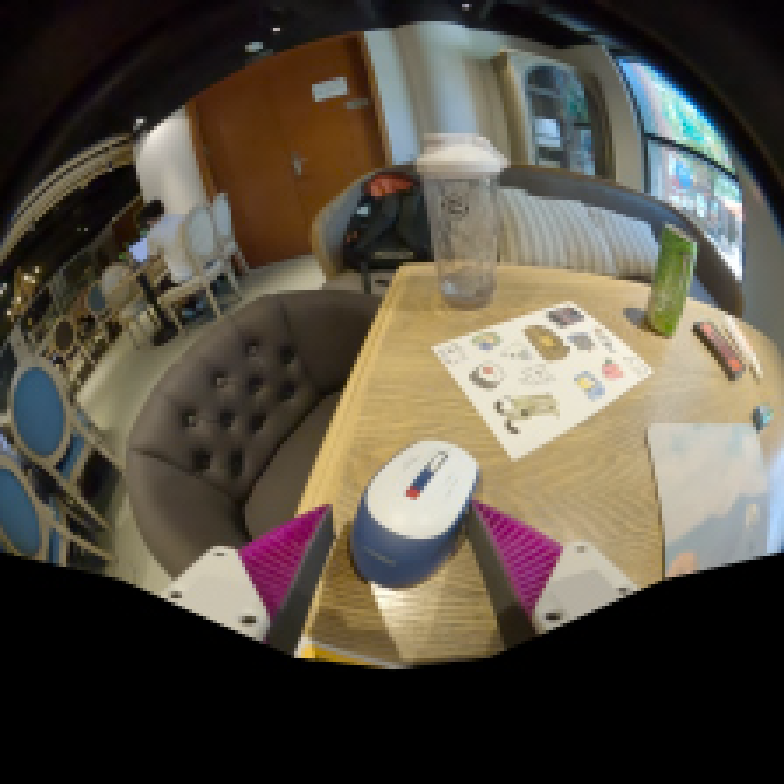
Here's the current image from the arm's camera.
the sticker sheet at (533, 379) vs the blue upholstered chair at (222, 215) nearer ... The sticker sheet.
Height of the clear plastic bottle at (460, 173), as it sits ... 21.2 centimeters.
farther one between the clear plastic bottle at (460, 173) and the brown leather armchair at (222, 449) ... The brown leather armchair.
